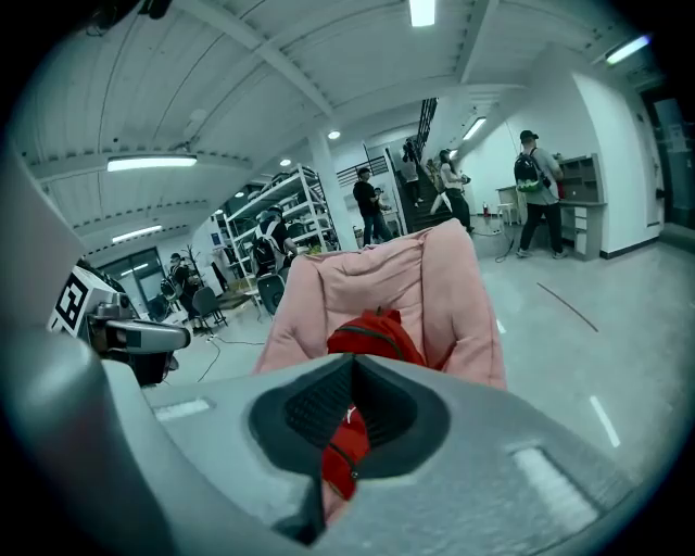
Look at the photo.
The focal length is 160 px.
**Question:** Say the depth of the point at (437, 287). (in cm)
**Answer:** Approx. 39.4 cm.

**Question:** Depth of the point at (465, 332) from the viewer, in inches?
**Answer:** Approx. 11.4 in.

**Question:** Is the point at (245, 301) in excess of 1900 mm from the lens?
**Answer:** Yep.

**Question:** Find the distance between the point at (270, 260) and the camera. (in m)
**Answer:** Approx. 1.555 m.

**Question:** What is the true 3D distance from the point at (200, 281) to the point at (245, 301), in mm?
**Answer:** Approx. 1149 mm.

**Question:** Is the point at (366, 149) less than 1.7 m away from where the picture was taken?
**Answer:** Nope.

